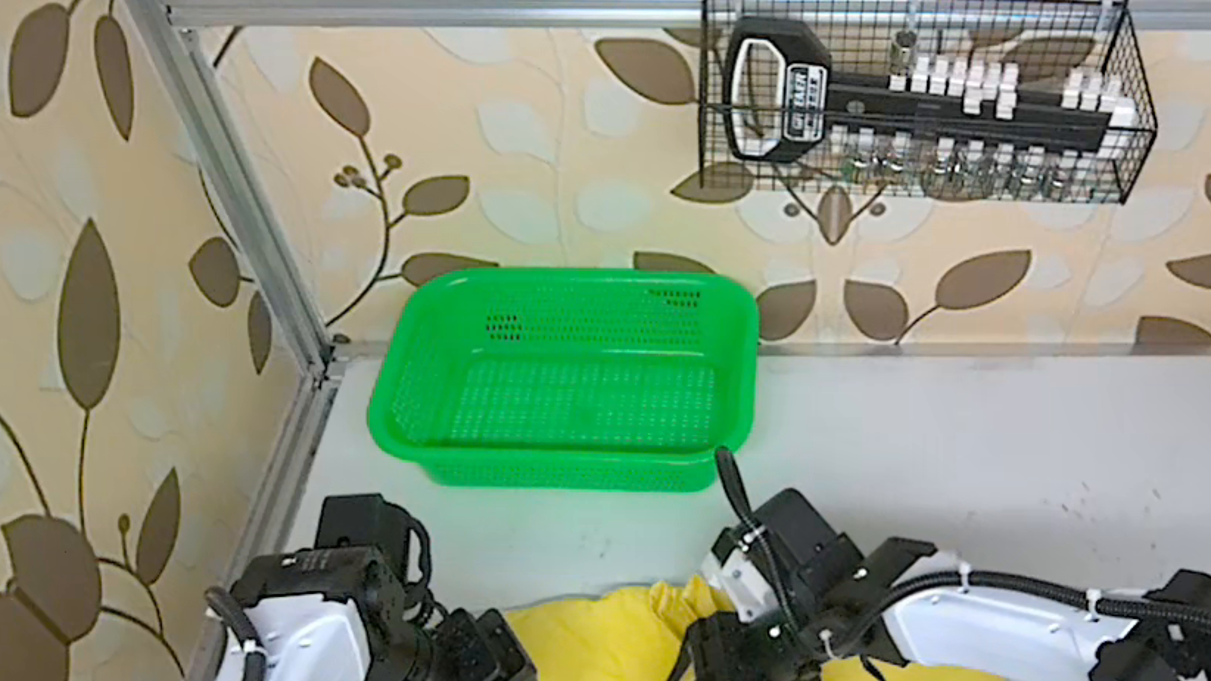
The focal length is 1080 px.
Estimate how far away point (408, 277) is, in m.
1.19
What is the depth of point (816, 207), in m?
1.12
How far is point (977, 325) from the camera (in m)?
1.24
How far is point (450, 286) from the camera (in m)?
1.16
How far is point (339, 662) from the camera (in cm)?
57.8
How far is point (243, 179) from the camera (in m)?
1.07
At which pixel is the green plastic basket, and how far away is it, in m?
(497, 376), 1.205 m
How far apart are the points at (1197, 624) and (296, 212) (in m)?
0.97
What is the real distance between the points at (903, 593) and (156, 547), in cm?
69.2
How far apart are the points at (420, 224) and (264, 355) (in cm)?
23.9
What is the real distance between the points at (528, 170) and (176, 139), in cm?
32.4
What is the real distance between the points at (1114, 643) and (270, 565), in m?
0.47
